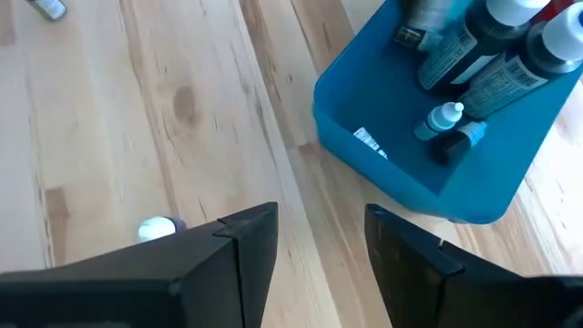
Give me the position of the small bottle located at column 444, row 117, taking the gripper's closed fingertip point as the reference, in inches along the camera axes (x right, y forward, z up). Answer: (3.4, 3.4, 2.0)
